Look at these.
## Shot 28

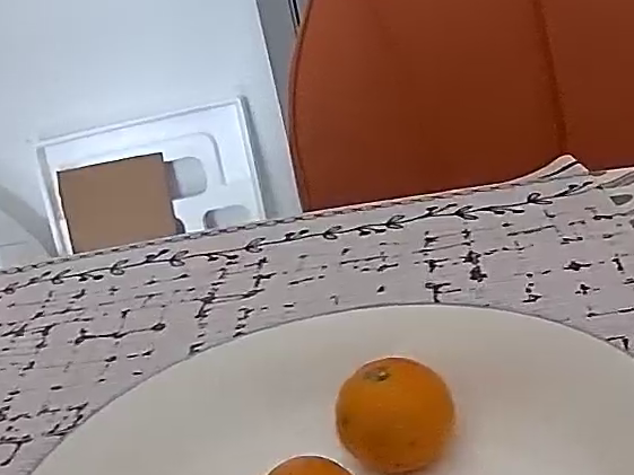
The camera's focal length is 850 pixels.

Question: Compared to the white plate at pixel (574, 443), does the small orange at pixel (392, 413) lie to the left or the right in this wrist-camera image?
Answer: left

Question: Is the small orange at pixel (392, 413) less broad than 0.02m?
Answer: no

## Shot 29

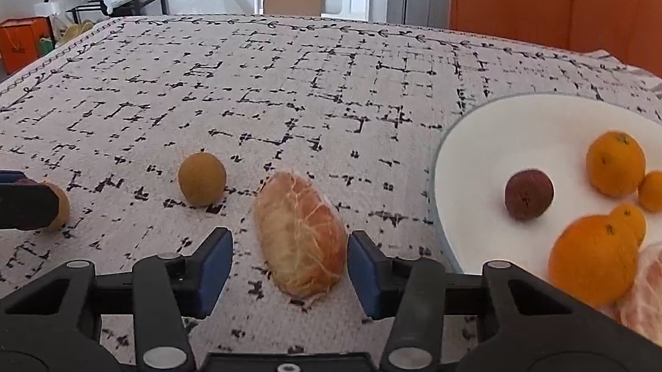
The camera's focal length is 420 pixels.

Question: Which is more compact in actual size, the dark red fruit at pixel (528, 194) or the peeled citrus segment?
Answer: the dark red fruit

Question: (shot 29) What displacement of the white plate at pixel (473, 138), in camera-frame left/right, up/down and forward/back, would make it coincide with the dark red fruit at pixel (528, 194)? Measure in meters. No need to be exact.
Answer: 0.02m right, 0.03m down, 0.02m back

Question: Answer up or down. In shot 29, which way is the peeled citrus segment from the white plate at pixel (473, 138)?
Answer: down

